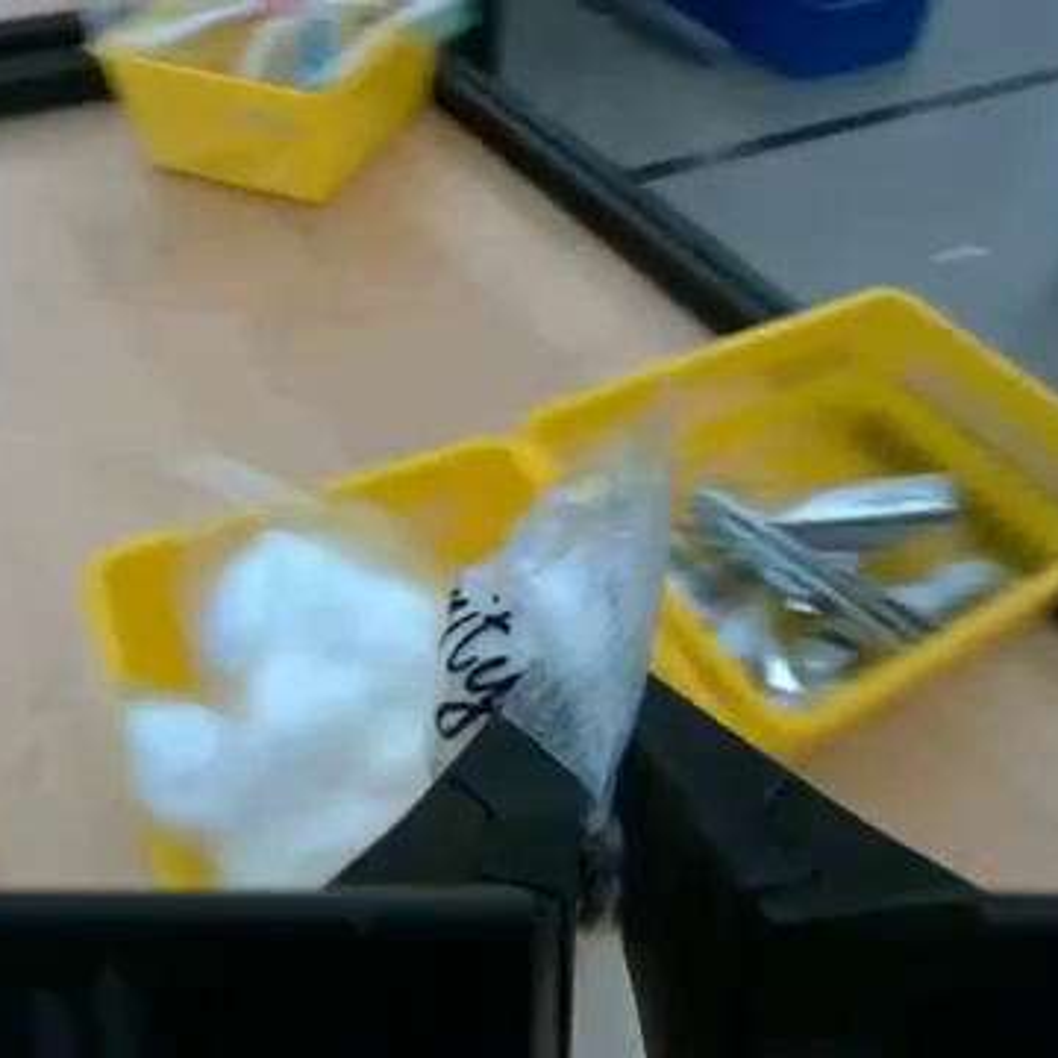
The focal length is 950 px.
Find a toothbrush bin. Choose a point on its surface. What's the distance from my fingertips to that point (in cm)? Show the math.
Where the fingertips would meet: at (578, 694), depth ≈ 10.9 cm
Toothbrush bin: at (251, 133), depth ≈ 41.0 cm
Ahead = object depth - fingertip depth = 41.0 - 10.9 = 30.1 cm
Right of the fingertips ≈ -11.3 cm
Down from the fingertips ≈ -19.1 cm
Total distance = √(ahead² + right² + down²) = √(30.1² + (-11.3)² + (-19.1)²) = 37.4 cm
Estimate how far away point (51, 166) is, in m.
0.447
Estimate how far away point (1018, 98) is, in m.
2.677
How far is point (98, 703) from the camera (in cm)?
25.7
